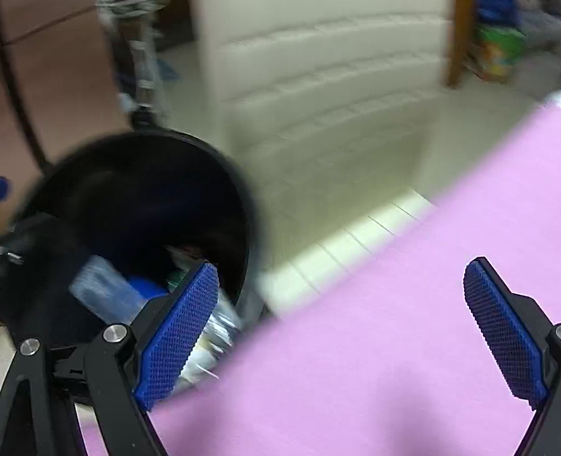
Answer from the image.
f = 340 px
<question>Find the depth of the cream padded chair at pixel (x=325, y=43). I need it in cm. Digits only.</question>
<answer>35.8</answer>
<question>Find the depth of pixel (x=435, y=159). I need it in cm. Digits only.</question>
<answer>148.4</answer>
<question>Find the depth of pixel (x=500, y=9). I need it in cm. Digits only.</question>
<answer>174.3</answer>
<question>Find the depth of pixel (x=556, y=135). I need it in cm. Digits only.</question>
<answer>30.0</answer>
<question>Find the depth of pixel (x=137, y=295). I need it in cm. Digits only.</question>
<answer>33.0</answer>
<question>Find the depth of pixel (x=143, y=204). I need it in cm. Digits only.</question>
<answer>32.3</answer>
